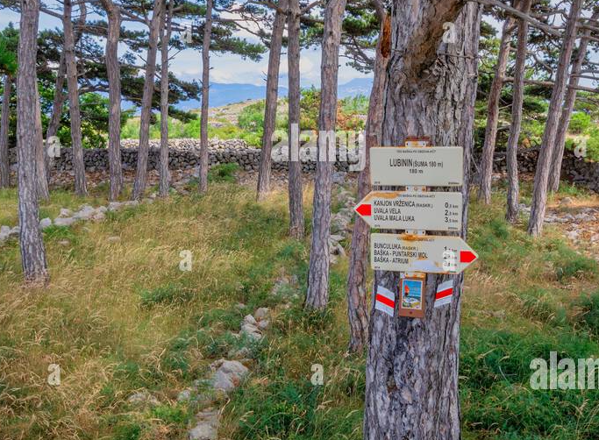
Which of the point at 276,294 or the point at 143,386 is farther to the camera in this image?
the point at 276,294

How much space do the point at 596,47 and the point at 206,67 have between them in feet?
36.6

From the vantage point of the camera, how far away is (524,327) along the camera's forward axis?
233 inches

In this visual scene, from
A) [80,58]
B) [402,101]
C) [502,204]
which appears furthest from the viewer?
[80,58]

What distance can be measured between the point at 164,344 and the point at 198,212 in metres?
6.04

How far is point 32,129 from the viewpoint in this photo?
276 inches

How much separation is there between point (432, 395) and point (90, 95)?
21.2 m

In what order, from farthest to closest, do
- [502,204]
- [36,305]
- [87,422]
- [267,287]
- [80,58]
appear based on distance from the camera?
[80,58] > [502,204] > [267,287] > [36,305] > [87,422]

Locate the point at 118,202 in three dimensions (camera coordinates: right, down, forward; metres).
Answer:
(-5.24, -0.58, 12.66)

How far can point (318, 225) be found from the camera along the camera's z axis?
20.6 ft

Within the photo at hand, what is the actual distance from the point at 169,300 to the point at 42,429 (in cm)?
249

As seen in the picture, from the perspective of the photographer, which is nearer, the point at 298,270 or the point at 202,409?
the point at 202,409

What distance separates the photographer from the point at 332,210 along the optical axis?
13055 mm

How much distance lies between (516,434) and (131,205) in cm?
1052

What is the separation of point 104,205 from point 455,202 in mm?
11737

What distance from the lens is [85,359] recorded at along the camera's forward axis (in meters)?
4.83

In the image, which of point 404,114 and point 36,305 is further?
point 36,305

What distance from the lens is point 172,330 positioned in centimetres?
565

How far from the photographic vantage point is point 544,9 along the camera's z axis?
1097 centimetres

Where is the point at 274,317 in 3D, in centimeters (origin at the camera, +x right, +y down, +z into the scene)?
(-33, 133, 608)

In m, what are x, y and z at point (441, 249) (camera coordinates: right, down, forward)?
(0.73, 0.14, 2.15)

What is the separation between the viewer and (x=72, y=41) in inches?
544

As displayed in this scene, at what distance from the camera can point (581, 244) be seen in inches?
397
